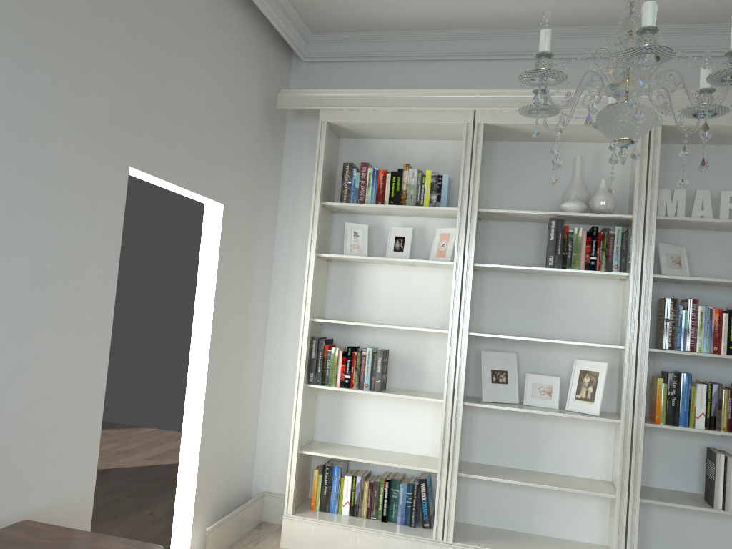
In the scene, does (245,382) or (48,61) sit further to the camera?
(245,382)

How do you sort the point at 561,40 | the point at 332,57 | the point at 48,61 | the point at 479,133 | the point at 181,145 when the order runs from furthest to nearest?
the point at 332,57
the point at 561,40
the point at 479,133
the point at 181,145
the point at 48,61

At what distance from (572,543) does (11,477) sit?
3030mm

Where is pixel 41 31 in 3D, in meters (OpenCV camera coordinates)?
(-1.13, -0.85, 2.20)

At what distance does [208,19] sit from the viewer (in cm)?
331

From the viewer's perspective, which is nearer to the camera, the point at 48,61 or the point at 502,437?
the point at 48,61

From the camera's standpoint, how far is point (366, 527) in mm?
3734

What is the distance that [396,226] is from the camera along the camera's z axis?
162 inches

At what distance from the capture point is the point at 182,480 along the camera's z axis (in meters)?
3.54

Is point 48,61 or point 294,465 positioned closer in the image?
point 48,61

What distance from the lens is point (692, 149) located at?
3.82m

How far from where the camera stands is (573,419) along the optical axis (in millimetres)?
3860

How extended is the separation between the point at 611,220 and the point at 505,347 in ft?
3.25

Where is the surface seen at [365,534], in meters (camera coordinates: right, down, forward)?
(0.00, 1.52, 3.72)

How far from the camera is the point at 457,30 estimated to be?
4.13m

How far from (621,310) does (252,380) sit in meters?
2.37

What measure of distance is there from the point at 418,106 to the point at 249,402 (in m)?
2.17

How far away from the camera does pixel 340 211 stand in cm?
424

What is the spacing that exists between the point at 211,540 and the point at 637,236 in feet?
9.54

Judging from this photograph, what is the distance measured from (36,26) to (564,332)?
317 cm

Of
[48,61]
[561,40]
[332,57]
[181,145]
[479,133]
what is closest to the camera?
[48,61]

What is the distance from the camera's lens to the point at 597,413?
3564 mm

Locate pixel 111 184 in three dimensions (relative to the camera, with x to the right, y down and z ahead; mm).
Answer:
(-1055, -376, 2633)
